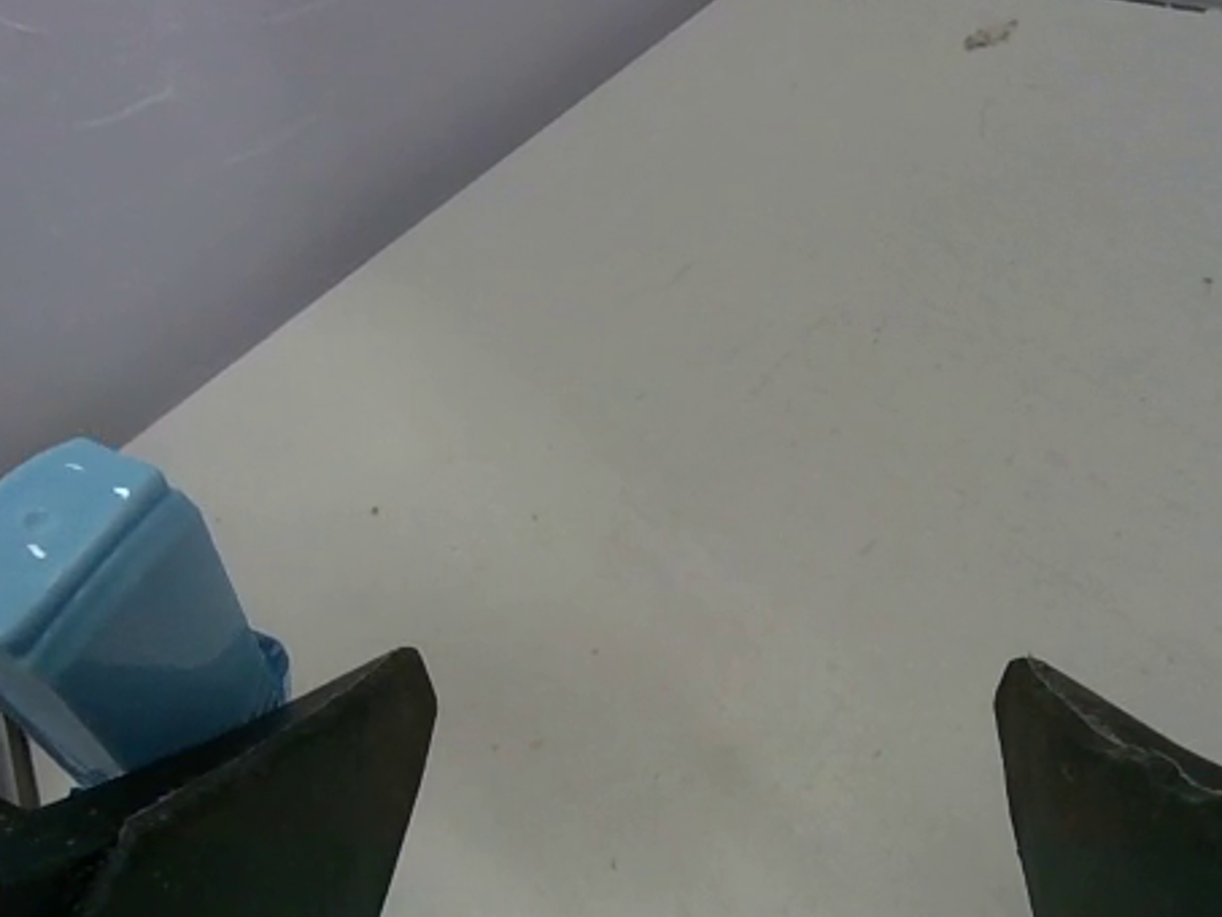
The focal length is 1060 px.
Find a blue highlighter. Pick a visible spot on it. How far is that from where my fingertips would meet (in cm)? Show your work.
Where the fingertips would meet: pixel (711, 684), depth ≈ 14.9 cm
Blue highlighter: pixel (82, 597), depth ≈ 9.1 cm
Forward = object depth − fingertip depth = 9.1 − 14.9 = -5.8 cm
Right of the fingertips ≈ -5.2 cm
Down from the fingertips ≈ -1.4 cm
Total distance = √(forward² + right² + down²) = √((-5.8)² + (-5.2)² + (-1.4)²) = 7.9 cm
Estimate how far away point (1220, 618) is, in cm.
34.1
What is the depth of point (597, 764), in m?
0.396
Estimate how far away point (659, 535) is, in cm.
45.8
